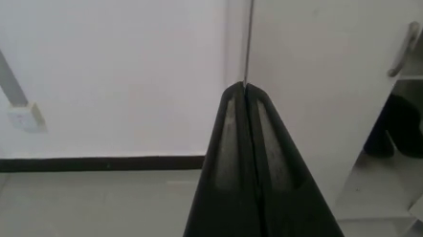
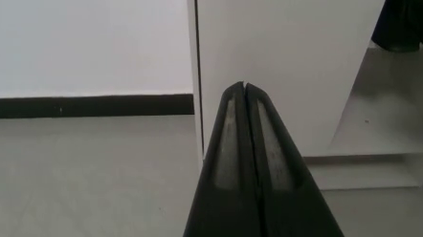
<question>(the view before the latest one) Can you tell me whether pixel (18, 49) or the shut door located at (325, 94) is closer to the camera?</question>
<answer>The shut door located at (325, 94).</answer>
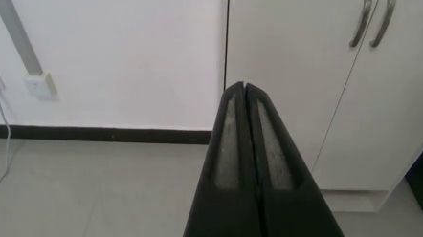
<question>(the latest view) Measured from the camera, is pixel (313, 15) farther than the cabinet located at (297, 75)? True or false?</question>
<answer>False.</answer>
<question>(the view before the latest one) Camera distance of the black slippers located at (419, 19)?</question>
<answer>50.0 centimetres.</answer>
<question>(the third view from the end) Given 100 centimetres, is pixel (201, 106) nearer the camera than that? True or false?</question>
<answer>True.</answer>
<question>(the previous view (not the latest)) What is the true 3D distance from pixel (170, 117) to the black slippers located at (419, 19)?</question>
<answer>55.9 centimetres.</answer>
